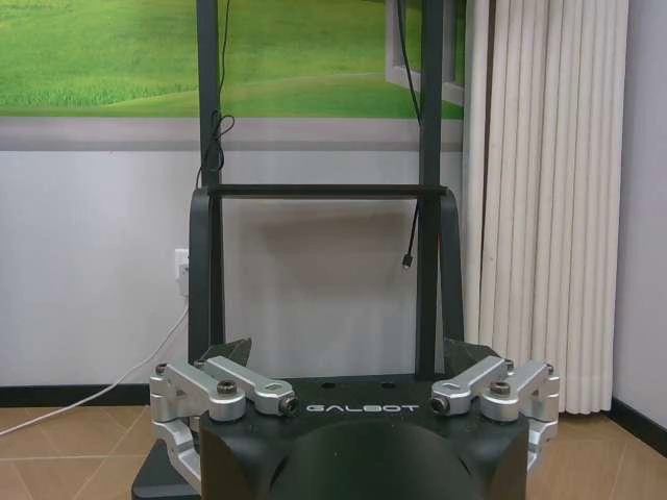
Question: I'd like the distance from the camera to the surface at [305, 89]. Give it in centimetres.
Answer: It's roughly 104.5 centimetres from the lens.

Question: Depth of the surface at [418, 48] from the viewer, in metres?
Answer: It's roughly 1.043 metres from the lens.

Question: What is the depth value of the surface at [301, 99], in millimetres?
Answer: The depth is 1047 millimetres.

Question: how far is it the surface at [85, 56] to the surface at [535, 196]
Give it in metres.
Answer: About 1.157 metres.

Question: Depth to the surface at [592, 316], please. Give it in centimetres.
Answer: It's 100.6 centimetres away.

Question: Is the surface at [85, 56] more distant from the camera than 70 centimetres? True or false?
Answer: true

